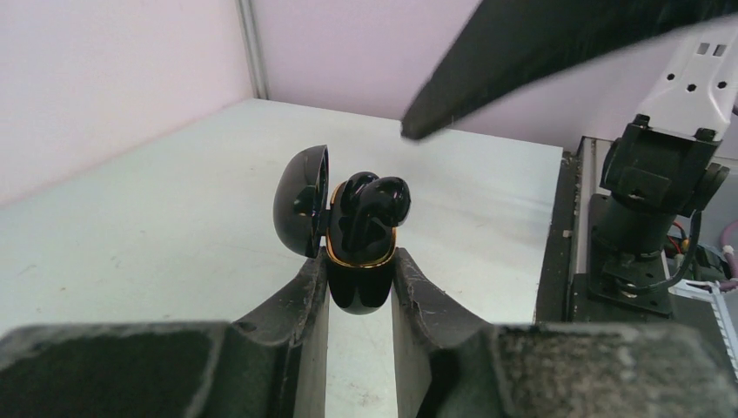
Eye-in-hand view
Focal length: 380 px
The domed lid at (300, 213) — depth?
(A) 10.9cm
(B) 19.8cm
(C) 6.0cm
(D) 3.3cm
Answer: (A)
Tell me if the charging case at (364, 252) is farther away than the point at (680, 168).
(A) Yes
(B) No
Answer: (B)
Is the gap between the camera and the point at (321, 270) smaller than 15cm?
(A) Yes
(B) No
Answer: (A)
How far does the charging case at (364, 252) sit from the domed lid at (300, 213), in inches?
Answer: 0.9in
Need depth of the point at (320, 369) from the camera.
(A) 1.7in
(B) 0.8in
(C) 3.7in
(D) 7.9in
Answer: (C)
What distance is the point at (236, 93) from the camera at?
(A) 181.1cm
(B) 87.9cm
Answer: (B)
